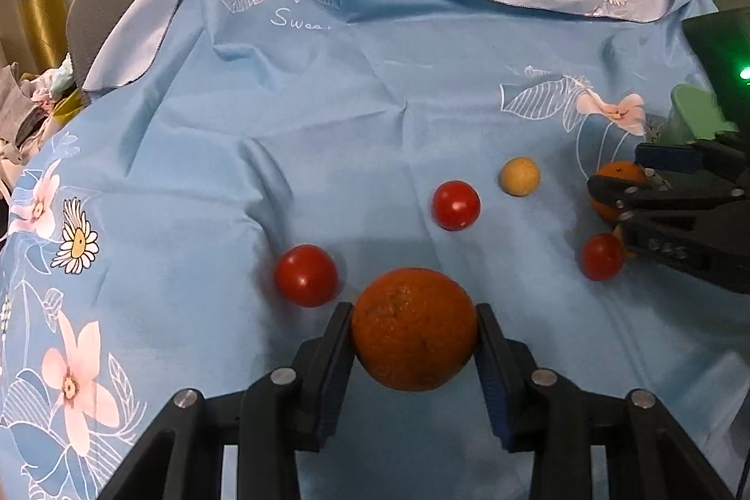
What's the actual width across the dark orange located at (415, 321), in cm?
Around 4 cm
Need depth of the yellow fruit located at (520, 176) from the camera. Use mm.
Around 215 mm
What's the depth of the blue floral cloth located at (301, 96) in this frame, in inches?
Around 9 in
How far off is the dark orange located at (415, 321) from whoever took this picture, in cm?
Around 9 cm
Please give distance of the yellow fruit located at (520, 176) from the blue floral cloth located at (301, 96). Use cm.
Around 17 cm
